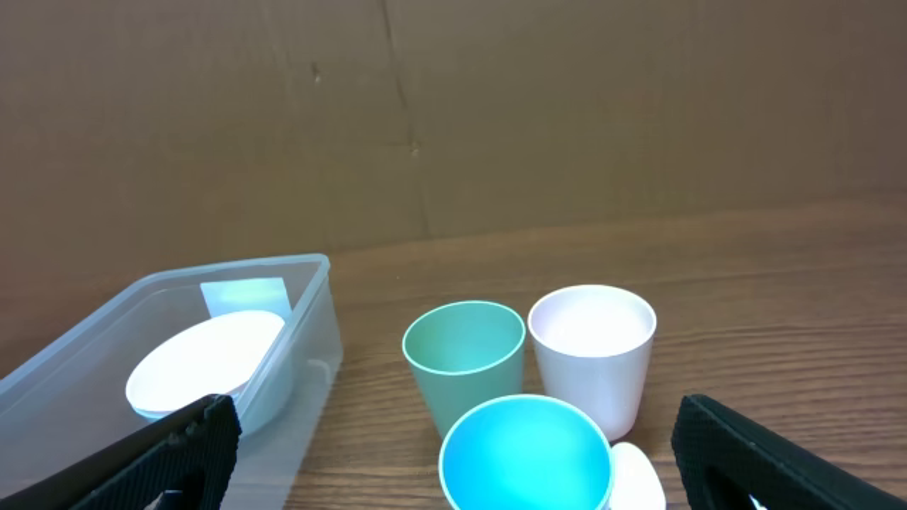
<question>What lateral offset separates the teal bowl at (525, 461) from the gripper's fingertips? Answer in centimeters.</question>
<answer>3.9 cm right</answer>
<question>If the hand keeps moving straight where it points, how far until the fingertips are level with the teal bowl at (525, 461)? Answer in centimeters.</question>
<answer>10.3 cm</answer>
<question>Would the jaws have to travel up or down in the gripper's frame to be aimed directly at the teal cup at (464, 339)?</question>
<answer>down</answer>
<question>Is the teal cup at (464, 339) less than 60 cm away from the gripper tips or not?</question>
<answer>yes</answer>
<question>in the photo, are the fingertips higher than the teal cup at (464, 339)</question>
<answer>no</answer>
